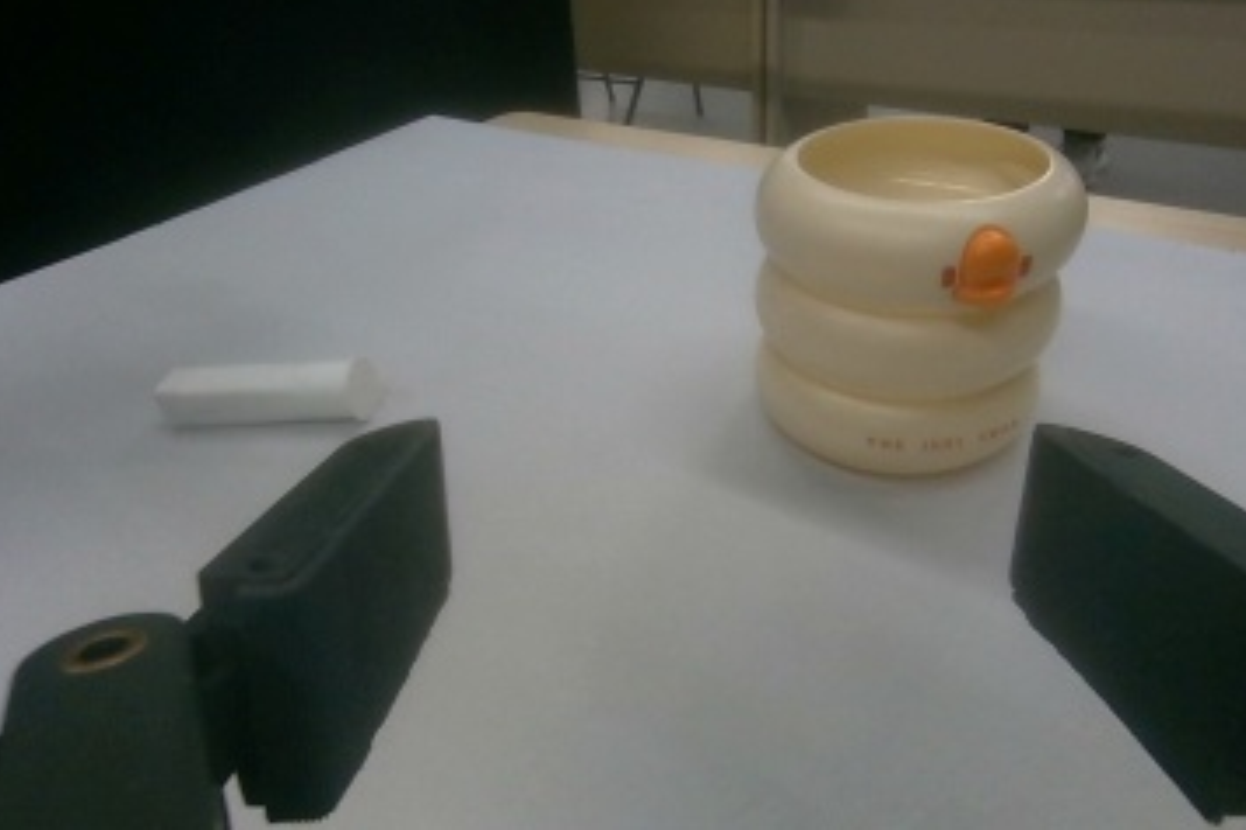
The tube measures 2.5 centimeters across.
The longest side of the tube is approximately 9.5 centimeters.
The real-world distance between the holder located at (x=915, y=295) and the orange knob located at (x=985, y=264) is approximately 2.1 centimeters.
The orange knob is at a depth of 21.0 centimeters.
